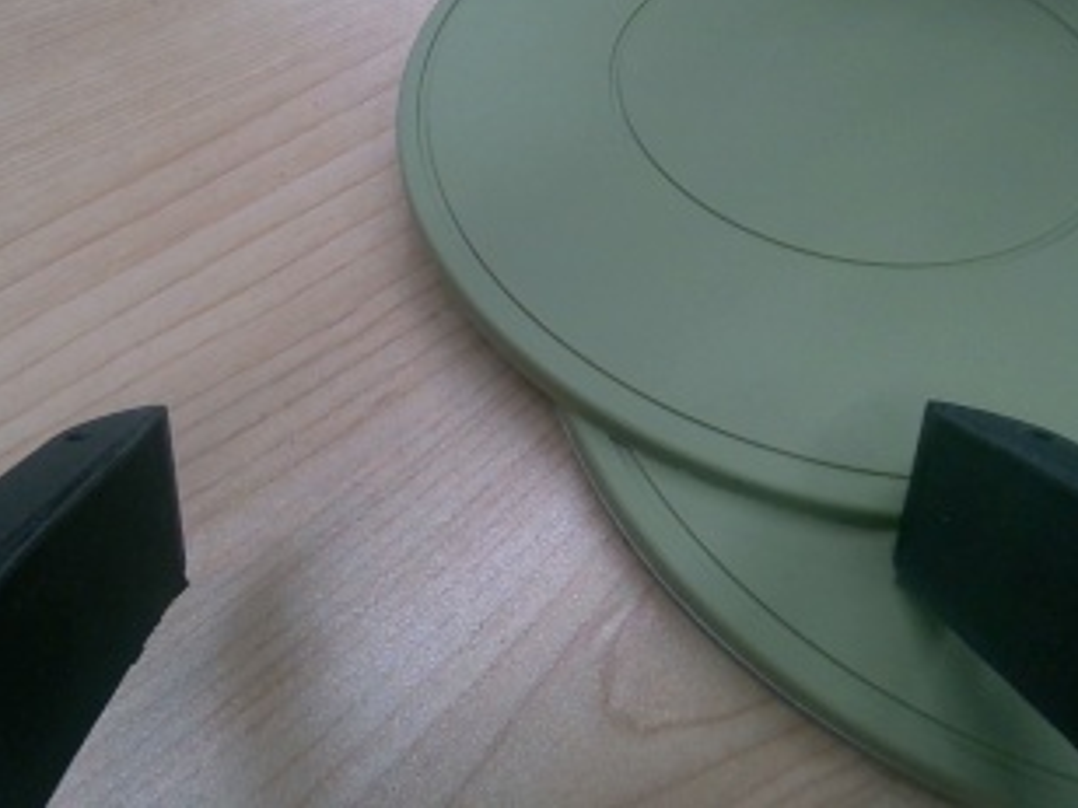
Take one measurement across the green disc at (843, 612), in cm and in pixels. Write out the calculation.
Actual size ~ 2.3 cm
Edges: (780, 687), (892, 557)
Apparent size = sqrt((892 - 780)**2 + (687 - 557)**2) = 172 px
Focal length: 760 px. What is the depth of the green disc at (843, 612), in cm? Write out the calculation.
Depth = focal length * actual size / apparent size = 760 * 2.3 / 172 = 10.2 cm
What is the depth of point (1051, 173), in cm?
12.1
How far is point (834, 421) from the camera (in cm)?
10.3
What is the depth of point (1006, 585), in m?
0.072
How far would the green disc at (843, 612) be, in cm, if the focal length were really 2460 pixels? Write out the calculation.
Depth = focal length * actual size / apparent size = 2460 * 2.3 / 172 = 32.9 cm
